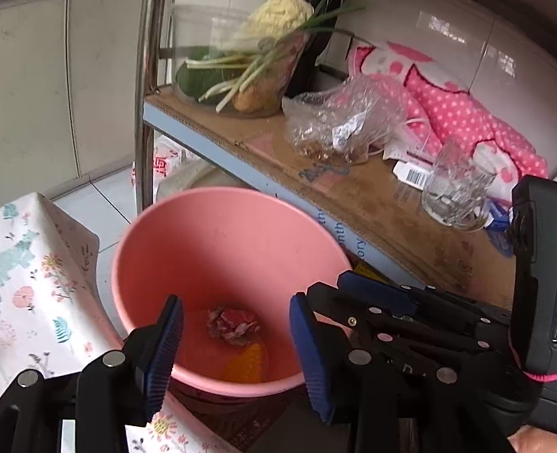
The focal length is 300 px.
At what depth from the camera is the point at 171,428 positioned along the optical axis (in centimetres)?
15.0

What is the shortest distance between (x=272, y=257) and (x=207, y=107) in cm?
23.2

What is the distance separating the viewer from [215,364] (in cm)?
38.1

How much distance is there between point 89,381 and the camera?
0.189 ft

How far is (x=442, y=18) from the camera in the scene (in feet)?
1.408

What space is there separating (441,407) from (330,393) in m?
0.031

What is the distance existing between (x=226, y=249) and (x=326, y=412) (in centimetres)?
32.5

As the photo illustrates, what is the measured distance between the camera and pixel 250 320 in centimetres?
43.4

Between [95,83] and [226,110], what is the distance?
63.8 cm

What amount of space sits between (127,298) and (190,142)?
0.268 metres

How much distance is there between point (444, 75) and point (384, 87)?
27.1cm

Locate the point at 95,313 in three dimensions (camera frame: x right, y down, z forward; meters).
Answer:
(-0.140, 0.068, 0.195)

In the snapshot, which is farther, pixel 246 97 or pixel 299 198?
pixel 246 97

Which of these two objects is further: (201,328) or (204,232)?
(201,328)

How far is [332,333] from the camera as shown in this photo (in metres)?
0.092

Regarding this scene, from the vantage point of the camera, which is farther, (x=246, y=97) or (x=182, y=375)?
(x=246, y=97)

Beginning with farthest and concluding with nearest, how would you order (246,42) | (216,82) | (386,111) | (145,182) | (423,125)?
1. (145,182)
2. (423,125)
3. (216,82)
4. (246,42)
5. (386,111)

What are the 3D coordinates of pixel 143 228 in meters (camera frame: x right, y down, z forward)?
(-0.129, 0.002, 0.268)

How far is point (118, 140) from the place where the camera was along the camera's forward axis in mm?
939

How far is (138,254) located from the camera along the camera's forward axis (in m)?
0.263

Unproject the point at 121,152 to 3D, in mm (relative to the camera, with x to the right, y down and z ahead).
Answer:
(-573, -277, 985)

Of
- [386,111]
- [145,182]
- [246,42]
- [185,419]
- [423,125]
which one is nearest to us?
[185,419]

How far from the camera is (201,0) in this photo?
28.15 inches
